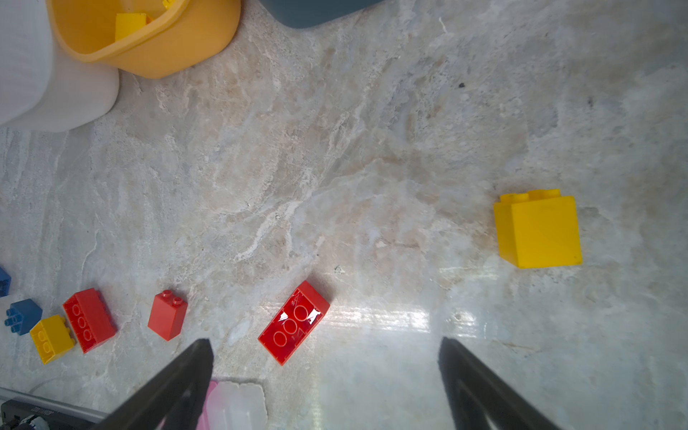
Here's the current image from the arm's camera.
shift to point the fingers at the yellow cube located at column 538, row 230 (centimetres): right 13.0, up 1.4
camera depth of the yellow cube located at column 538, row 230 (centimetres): 14.5
